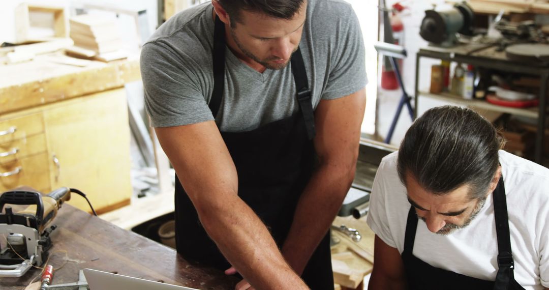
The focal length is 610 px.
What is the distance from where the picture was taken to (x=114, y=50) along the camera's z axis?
11.3 feet

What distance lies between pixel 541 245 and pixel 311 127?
0.71m

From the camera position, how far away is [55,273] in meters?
1.76

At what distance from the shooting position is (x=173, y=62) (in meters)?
1.61

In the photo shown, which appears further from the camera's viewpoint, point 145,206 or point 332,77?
point 145,206

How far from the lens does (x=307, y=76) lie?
1.77 m

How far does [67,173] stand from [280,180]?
1825 millimetres

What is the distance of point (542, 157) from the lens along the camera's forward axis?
394 cm

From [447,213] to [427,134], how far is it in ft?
0.71

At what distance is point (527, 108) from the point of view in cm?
383

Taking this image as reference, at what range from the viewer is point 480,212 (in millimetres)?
1676

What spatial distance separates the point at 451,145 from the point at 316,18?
557 mm

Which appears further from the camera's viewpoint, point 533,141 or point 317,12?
point 533,141

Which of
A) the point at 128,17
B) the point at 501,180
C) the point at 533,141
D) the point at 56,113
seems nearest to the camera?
the point at 501,180

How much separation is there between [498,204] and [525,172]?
4.4 inches

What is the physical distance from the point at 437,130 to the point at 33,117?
226 centimetres

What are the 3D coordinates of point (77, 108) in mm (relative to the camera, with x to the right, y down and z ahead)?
(-1047, -196, 3242)

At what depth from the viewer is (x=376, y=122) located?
5.28 m

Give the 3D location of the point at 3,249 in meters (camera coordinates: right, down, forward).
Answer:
(-0.81, 0.31, 1.82)

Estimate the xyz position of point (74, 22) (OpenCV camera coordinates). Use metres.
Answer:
(-1.14, -0.70, 3.48)

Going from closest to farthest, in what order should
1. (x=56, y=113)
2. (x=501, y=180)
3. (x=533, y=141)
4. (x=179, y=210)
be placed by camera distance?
(x=501, y=180), (x=179, y=210), (x=56, y=113), (x=533, y=141)

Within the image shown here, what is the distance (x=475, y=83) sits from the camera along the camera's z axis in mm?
4195
